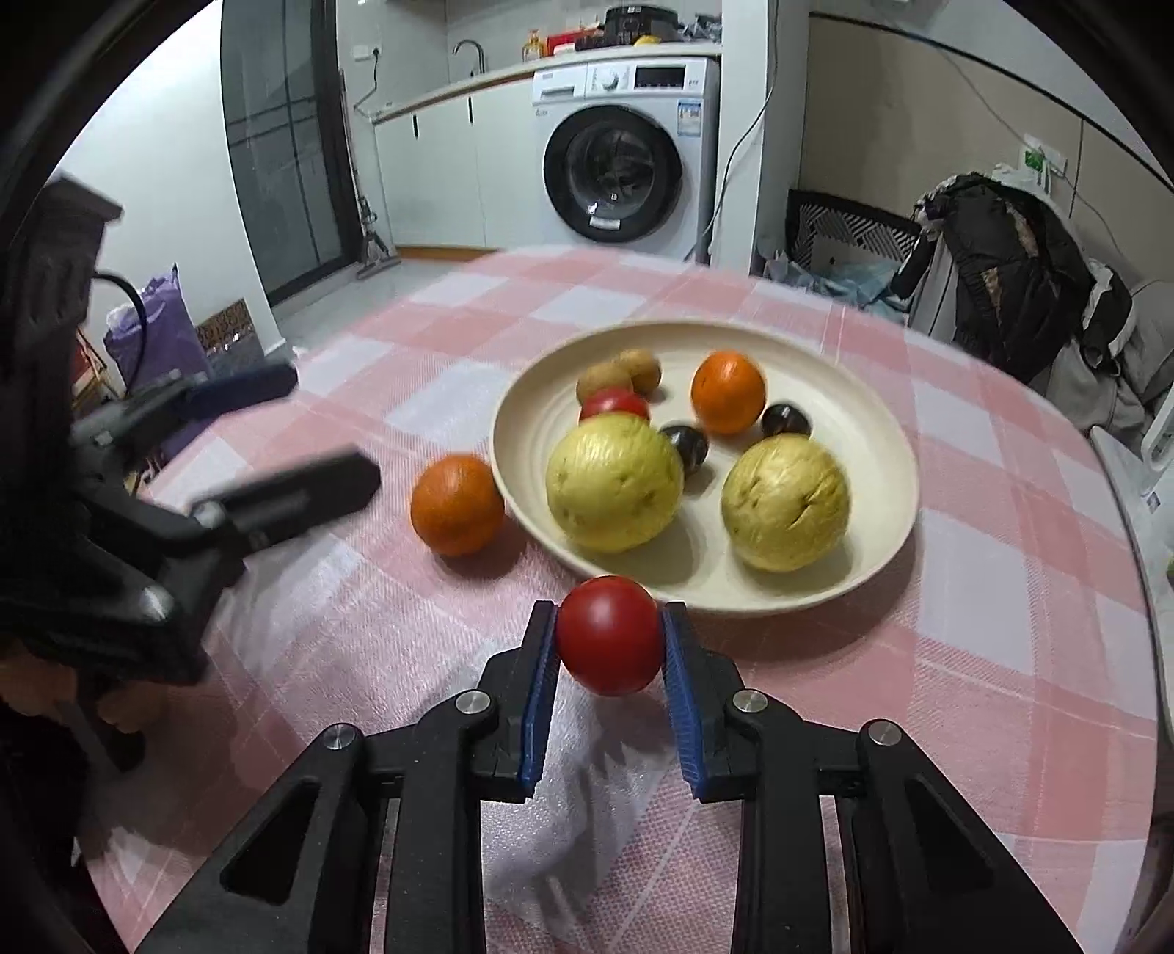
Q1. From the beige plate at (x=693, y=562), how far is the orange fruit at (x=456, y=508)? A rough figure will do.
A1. 9 cm

